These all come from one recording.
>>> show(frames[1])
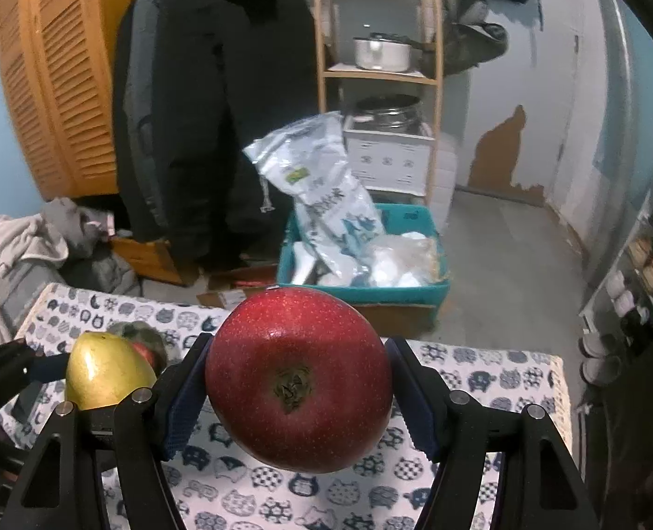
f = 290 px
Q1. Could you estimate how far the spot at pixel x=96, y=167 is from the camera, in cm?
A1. 65

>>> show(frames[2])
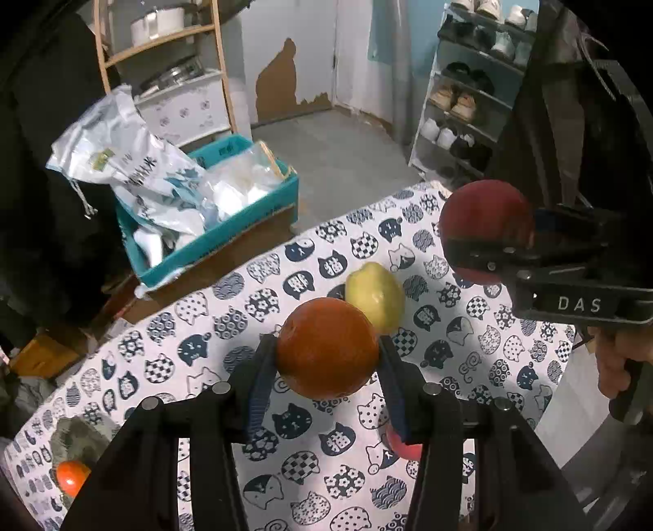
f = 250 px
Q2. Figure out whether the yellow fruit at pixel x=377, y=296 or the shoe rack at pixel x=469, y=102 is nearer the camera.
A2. yellow fruit

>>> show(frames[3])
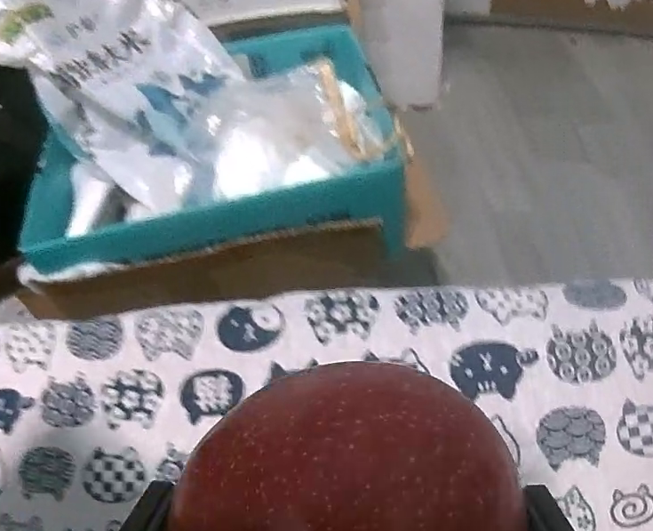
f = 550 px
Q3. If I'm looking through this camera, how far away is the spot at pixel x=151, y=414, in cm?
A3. 30

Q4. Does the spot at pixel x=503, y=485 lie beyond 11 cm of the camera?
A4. nope

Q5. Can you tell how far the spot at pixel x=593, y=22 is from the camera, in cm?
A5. 139

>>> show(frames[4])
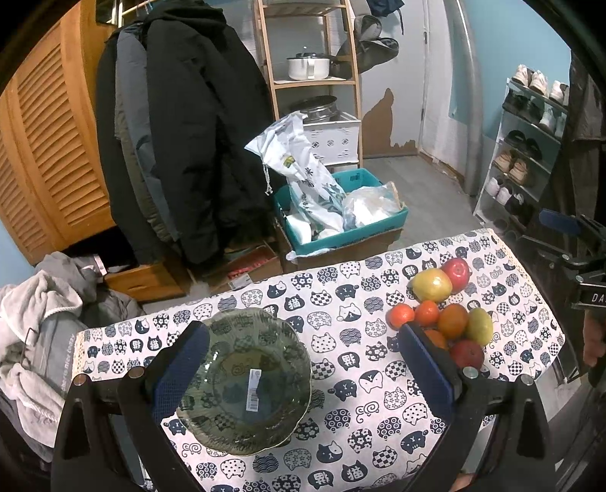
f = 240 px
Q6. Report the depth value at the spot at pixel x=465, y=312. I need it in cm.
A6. 34

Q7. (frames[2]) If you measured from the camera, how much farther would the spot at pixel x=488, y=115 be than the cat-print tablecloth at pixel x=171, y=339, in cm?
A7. 43

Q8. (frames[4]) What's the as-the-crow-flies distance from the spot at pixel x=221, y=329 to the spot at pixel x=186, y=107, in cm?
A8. 48

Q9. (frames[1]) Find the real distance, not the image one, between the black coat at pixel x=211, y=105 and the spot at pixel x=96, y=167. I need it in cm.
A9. 53

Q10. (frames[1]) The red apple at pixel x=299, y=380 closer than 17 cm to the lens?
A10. yep

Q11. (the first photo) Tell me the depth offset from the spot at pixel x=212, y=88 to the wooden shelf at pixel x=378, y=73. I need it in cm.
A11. 11

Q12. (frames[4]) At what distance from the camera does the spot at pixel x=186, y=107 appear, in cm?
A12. 40

